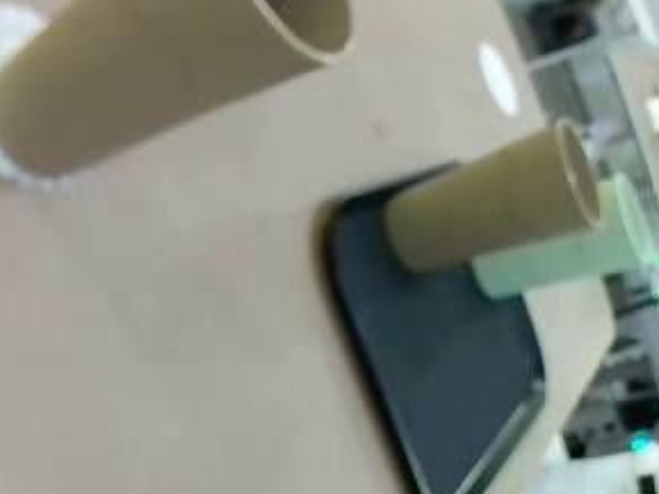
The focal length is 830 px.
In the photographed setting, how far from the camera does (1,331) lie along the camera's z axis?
13.40 inches

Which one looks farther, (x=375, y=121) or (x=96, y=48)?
(x=375, y=121)

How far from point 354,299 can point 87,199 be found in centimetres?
23.5

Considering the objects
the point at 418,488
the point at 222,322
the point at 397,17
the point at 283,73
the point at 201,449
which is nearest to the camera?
the point at 283,73

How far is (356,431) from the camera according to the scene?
542 mm

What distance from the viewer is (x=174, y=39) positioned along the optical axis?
0.995 feet

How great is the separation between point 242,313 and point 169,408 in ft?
0.297

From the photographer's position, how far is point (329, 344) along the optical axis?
1.793 feet

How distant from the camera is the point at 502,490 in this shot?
2.298 feet

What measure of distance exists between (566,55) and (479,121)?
11.556 feet

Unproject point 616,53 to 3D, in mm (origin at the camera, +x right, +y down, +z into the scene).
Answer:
(852, -601, 2361)

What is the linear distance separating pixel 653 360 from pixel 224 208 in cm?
224.6

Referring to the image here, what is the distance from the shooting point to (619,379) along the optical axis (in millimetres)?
2825

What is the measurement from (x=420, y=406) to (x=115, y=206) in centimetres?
30.3

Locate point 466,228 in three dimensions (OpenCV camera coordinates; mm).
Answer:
(102, -15, 618)

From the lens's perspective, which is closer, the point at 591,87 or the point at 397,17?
the point at 397,17

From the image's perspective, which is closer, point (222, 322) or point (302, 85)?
point (222, 322)

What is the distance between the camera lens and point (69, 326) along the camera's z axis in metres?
0.374

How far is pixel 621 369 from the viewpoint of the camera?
2.821m

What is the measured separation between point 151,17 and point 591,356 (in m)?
0.869

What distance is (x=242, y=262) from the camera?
1.635 ft

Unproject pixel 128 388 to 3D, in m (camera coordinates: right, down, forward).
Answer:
(-0.098, 0.067, 0.392)

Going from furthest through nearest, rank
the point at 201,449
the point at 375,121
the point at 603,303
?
the point at 603,303 → the point at 375,121 → the point at 201,449
